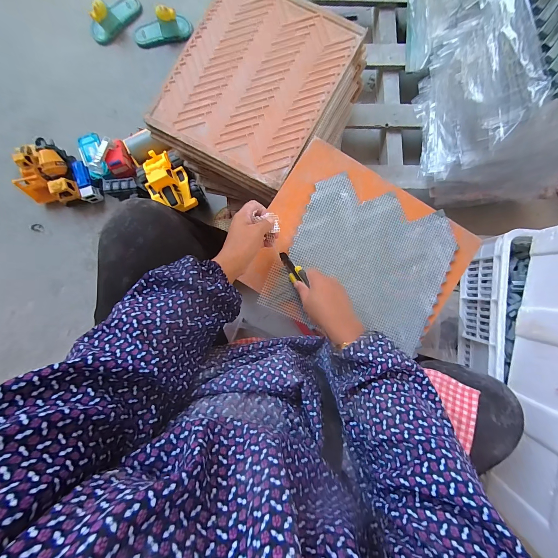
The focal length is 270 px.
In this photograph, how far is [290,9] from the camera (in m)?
0.486

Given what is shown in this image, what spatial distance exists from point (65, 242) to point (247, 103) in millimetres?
612

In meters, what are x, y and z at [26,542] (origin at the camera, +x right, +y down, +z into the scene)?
(-0.128, 0.134, 0.142)

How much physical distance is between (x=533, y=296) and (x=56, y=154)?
1.068m

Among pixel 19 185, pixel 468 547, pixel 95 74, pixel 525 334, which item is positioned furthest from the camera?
pixel 95 74

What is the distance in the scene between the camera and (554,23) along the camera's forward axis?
14.60 inches

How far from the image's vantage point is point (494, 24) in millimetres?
421

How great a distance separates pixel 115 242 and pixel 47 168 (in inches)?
19.86

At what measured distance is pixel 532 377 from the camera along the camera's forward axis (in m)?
0.455

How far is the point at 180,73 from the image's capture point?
0.488 meters

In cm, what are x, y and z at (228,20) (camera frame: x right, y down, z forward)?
(-9.2, -47.4, 48.6)

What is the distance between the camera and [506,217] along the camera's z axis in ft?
2.457

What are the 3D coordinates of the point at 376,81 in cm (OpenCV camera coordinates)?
(27.4, -55.4, 73.8)

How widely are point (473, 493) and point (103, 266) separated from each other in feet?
1.454

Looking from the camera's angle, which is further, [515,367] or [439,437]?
[515,367]

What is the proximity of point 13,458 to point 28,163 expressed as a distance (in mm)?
736

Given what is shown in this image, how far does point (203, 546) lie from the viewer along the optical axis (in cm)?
17.1

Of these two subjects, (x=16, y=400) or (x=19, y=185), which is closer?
(x=16, y=400)

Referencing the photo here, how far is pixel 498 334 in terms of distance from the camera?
1.721ft

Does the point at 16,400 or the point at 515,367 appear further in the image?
the point at 515,367

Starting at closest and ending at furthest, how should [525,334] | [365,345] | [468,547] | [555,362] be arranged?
[468,547], [365,345], [555,362], [525,334]

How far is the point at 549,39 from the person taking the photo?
1.219ft

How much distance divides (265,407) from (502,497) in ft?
1.582
